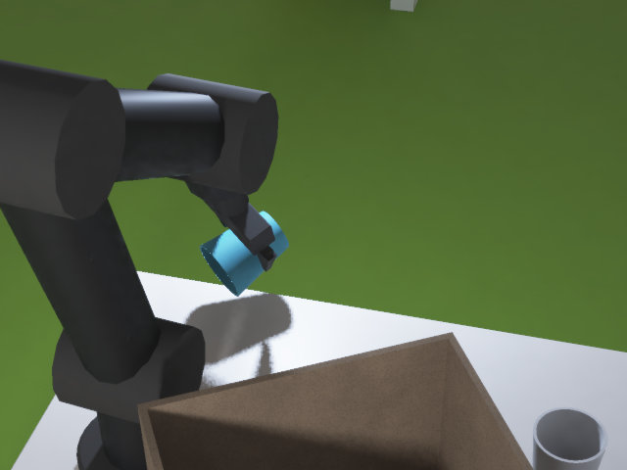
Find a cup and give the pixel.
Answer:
(239, 258)

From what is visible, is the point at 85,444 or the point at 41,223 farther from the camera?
the point at 85,444

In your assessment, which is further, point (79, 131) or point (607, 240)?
point (607, 240)

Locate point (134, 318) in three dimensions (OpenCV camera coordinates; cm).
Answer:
(-16.2, 7.6, 105.3)

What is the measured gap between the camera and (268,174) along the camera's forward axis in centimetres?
275.1

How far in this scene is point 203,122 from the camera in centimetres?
110.3

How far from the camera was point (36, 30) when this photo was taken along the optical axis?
10.862 ft

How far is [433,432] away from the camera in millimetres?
1168

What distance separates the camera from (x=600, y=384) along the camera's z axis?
4.410 ft

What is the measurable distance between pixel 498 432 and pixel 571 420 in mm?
188

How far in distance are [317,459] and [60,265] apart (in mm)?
342

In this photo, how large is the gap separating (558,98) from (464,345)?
1.732 m

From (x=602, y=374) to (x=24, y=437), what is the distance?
1173 mm

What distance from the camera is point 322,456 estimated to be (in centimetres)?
113.8

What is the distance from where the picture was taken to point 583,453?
118.0 centimetres

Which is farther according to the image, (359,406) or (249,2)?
(249,2)

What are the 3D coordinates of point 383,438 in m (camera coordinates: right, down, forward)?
(0.069, 0.201, 1.149)

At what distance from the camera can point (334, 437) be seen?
3.694 feet
